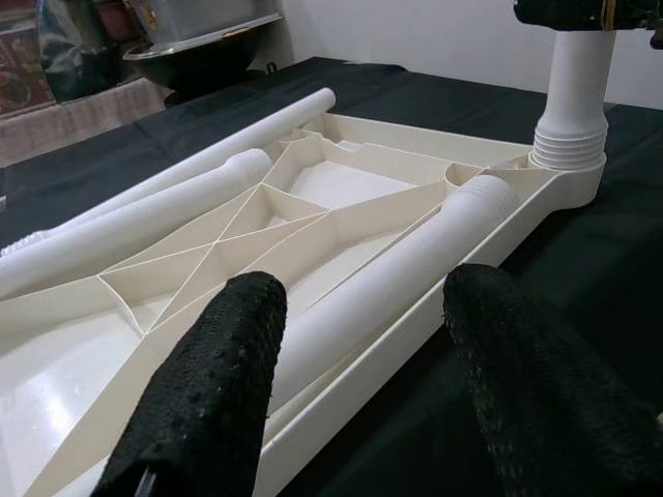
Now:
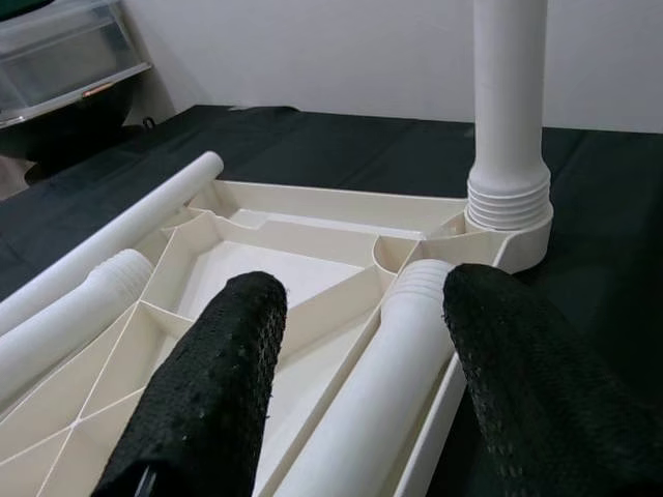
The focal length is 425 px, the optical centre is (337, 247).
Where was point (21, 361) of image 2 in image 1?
[178, 206]
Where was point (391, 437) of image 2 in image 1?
[429, 270]
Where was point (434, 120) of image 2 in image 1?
[529, 91]
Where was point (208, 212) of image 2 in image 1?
[318, 134]
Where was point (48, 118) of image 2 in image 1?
[193, 52]
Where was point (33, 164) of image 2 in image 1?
[172, 92]
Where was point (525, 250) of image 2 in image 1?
[574, 188]
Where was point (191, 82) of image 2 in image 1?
[313, 35]
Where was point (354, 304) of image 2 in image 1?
[422, 207]
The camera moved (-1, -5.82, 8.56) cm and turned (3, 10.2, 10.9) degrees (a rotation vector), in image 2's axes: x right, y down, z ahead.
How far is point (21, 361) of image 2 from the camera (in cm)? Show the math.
Same point in image 1: (178, 206)
Lens distortion: small
Without the rotation = (178, 206) rotated by (-3, -10.2, -10.9) degrees = (82, 267)
Shift in y = 267 - 361 = -94 px
Pixels from centre = 267 - 247 = 20 px
Depth = (focal length * move down - pixels from centre * move ahead) / shift = (425 * (-5.82) - 20 * 8.56) / (-94) = (-2473.5 - 171.2) / (-94) = -2644.7 / (-94) = 28.1 cm
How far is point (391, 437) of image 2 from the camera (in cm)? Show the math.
Same point in image 1: (429, 270)
Lens distortion: small
Without the rotation = (429, 270) rotated by (-3, -10.2, -10.9) degrees = (357, 281)
Shift in y = 281 - 437 = -156 px
Pixels from centre = 281 - 247 = 34 px
Depth = (focal length * move down - pixels from centre * move ahead) / shift = (425 * (-5.82) - 34 * 8.56) / (-156) = (-2473.5 - 291.04) / (-156) = -2764.54 / (-156) = 17.7 cm
